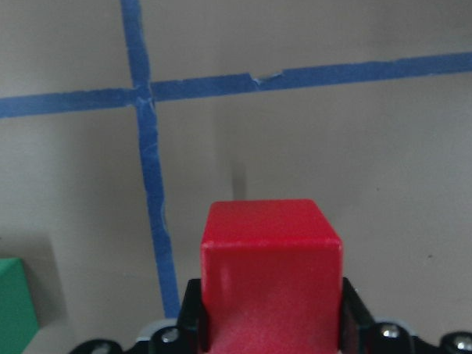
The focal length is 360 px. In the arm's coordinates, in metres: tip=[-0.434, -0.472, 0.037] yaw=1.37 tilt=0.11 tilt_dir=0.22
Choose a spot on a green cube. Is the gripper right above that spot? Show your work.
Green cube: at (12, 320)
Where the gripper would land: (266, 297)
Gap right in the image ≈ -0.131 m
Gap up in the image ≈ -0.026 m
Image right, in the arm's axes = (cos(yaw), sin(yaw)) = (cos(1.37), sin(1.37)) = (0.199, 0.980)
Image up, in the arm's axes = (-sin(yaw), cos(yaw)) = (-0.980, 0.199)
Move = gap right × image right + gap up × image up = -0.131 × (0.199, 0.980) + (-0.026) × (-0.980, 0.199) = (-0.001, -0.134) m
Target = tip + move = (-0.434, -0.472) + (-0.001, -0.134) = (-0.435, -0.606) m
Length of the move = √((-0.001)² + (-0.134)²) = 0.134 m
Lined up (within 0.02 m)? 0.134 ≥ 0.02, so no
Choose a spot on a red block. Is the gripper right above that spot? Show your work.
Red block: at (272, 252)
Where the gripper would land: (266, 297)
Gap right in the image ≈ -0.001 m
Gap up in the image ≈ 0.033 m
Image right, in the arm's axes = (cos(yaw), sin(yaw)) = (cos(1.37), sin(1.37)) = (0.199, 0.980)
Image up, in the arm's axes = (-sin(yaw), cos(yaw)) = (-0.980, 0.199)
Move = gap right × image right + gap up × image up = -0.001 × (0.199, 0.980) + 0.033 × (-0.980, 0.199) = (-0.033, 0.006) m
Target = tip + move = (-0.434, -0.472) + (-0.033, 0.006) = (-0.467, -0.466) m
Length of the move = √((-0.033)² + 0.006²) = 0.034 m
Lined up (within 0.02 m)? 0.034 ≥ 0.02, so no
